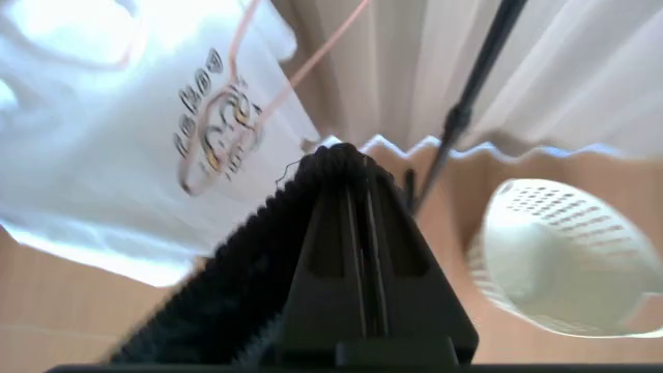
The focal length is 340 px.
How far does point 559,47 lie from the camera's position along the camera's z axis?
73.1 centimetres

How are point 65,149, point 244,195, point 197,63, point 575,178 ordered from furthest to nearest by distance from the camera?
1. point 575,178
2. point 244,195
3. point 197,63
4. point 65,149

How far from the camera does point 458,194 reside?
1301 millimetres

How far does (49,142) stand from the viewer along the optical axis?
36.9cm

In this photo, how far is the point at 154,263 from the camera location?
57.2 cm

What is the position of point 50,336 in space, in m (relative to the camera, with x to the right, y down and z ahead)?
(-1.081, 0.567, 1.296)

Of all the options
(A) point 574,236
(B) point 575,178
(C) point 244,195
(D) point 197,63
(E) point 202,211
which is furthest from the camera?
(B) point 575,178

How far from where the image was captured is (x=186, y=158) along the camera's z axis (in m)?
0.575

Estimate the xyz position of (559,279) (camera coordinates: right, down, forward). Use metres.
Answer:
(0.764, 0.302, 1.131)

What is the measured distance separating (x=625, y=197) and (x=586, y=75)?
0.697m

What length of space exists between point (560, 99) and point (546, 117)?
99 mm

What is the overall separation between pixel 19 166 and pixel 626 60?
107.6 cm

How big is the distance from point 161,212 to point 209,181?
119 millimetres

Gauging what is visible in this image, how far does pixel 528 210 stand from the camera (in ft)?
3.772

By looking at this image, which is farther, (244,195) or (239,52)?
(244,195)

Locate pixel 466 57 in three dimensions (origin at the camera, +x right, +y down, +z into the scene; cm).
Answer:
(34.4, -33.3, 86.1)

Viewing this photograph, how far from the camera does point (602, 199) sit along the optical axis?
1.228 meters

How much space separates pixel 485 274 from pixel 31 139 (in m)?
0.973

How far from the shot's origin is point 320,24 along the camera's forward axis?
0.682m

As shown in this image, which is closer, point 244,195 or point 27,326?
point 244,195

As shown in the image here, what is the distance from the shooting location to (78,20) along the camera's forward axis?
0.342 meters

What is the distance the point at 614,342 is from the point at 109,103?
1.493 meters
